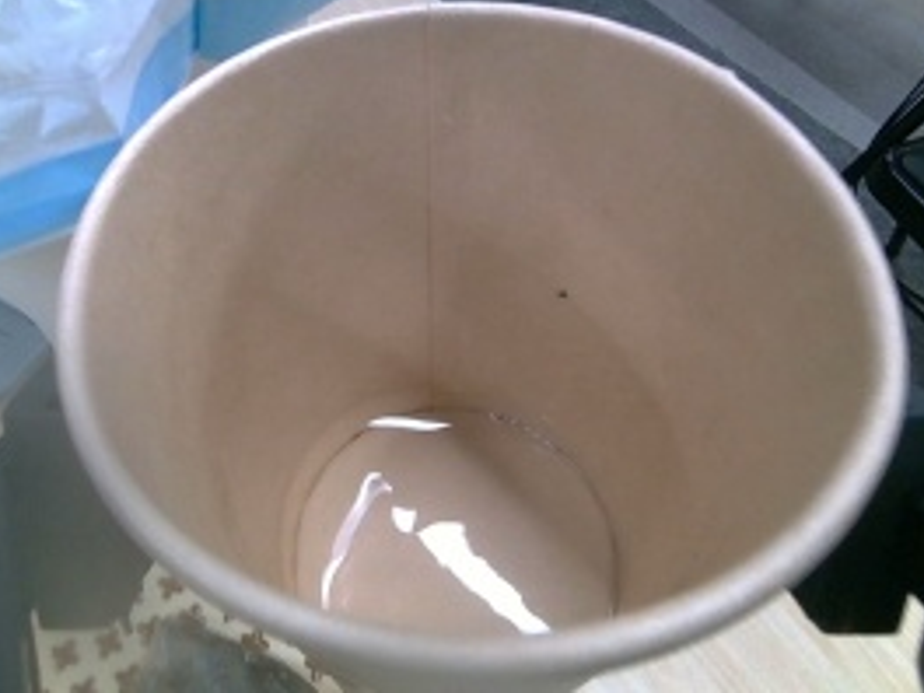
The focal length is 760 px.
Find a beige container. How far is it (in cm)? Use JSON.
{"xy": [463, 208], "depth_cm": 11.7}
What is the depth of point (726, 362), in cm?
8.9
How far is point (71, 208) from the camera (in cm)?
19.3
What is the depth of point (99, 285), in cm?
7.1
